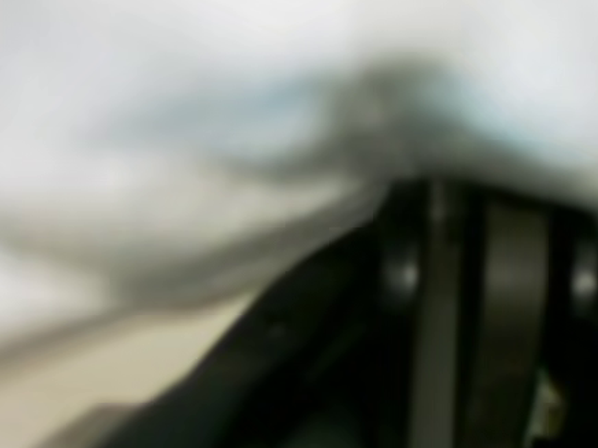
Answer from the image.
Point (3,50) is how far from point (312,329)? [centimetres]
5.2 cm.
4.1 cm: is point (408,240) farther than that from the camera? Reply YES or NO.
YES.
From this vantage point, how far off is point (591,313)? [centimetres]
8.7 cm.
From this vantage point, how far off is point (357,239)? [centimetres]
10.3 cm.
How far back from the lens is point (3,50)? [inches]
4.1 in.
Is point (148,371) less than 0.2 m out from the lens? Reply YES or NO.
YES.
